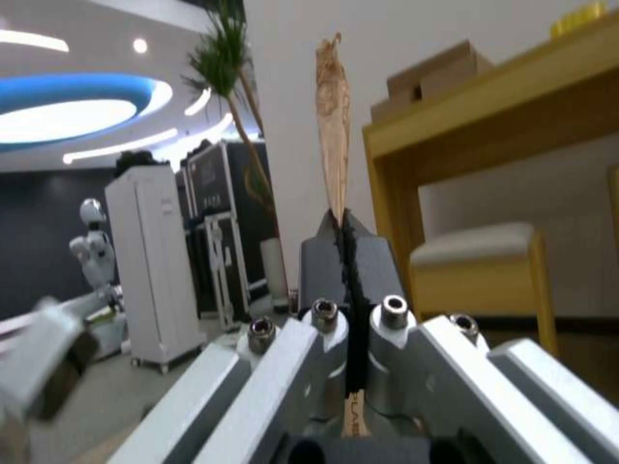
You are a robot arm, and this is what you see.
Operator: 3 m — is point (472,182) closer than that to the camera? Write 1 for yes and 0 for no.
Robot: 1
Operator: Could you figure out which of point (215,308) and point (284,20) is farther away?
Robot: Point (215,308) is further.
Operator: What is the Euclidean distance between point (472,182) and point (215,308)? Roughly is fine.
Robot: Just about 2.1 m.
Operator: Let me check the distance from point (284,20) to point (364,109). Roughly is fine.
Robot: Looks like 0.8 m.
